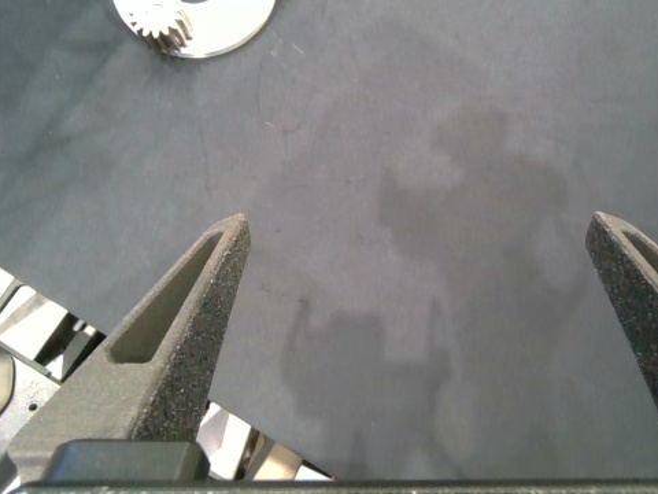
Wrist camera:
What is the depth value of the point at (410, 351)? Report lengths in centimetres. No need to be exact.
=> approx. 35 cm
What is the depth value of the point at (3, 40)? Report lengths in centimetres. No need to be exact.
=> approx. 40 cm
What is the depth value of the point at (18, 52)? Report lengths in centimetres. No need to be exact.
=> approx. 40 cm
